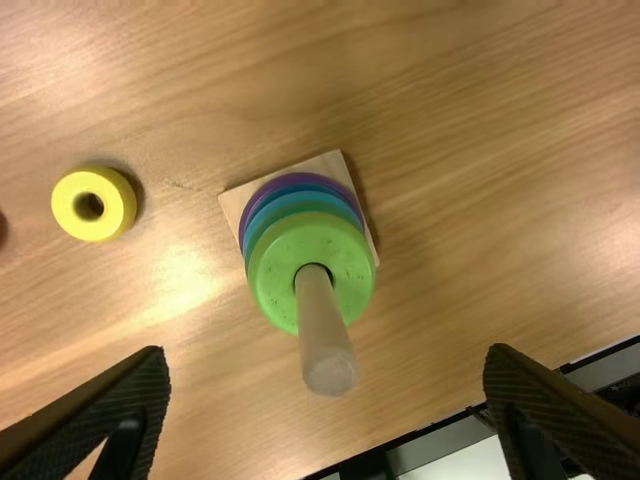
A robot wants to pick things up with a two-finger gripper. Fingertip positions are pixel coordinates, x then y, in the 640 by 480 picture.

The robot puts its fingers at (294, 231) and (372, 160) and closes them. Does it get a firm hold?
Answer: No

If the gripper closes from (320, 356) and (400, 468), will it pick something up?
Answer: No

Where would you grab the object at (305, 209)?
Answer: [[235, 318], [386, 270]]

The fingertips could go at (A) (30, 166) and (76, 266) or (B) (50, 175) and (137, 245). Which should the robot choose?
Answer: B

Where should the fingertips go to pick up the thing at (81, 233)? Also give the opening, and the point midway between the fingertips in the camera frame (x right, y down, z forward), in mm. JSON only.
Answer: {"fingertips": [[79, 151], [123, 251]], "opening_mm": 69, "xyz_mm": [-144, -23, 253]}

